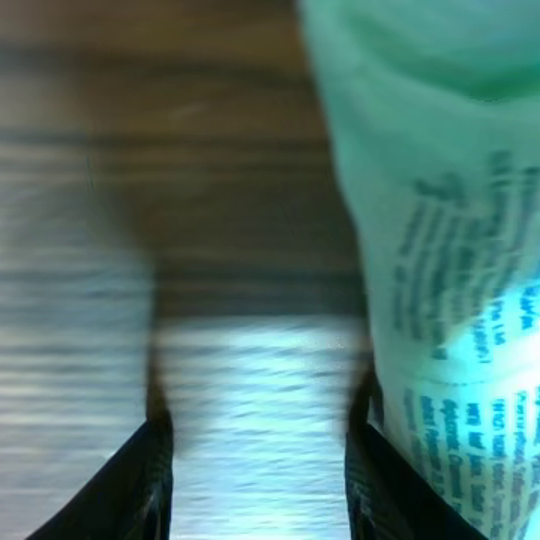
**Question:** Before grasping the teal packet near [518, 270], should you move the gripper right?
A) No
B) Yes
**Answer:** B) Yes

